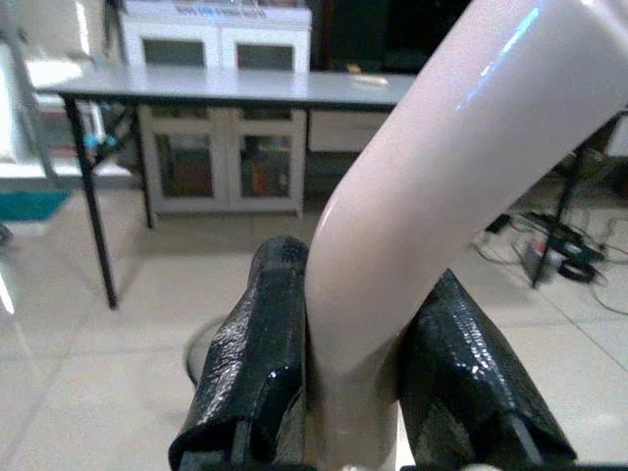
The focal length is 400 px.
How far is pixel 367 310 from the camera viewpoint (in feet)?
0.201

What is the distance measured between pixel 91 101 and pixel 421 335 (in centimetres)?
106.4

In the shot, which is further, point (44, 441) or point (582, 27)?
point (44, 441)

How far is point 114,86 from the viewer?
0.984 metres

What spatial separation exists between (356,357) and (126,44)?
1605mm

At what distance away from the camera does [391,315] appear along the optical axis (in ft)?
0.203

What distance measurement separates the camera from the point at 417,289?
0.061 m

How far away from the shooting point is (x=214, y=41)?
1398 mm

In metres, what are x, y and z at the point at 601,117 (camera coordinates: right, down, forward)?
(0.054, -0.021, 0.074)

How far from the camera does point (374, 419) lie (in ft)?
0.246

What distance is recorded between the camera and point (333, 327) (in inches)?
2.52

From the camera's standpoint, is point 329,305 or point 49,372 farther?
point 49,372

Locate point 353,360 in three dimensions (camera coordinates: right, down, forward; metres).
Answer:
(0.007, 0.022, 0.066)

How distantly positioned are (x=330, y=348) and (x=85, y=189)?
1.125 meters

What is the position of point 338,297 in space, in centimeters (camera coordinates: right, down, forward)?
(0.4, 1.1, 6.2)

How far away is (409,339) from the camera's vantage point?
0.214 ft

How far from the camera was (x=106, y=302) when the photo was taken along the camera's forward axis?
3.959 feet

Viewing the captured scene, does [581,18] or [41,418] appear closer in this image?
[581,18]

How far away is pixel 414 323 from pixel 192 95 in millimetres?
979

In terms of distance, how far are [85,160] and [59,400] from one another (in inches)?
22.65

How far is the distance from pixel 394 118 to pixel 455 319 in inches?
1.29
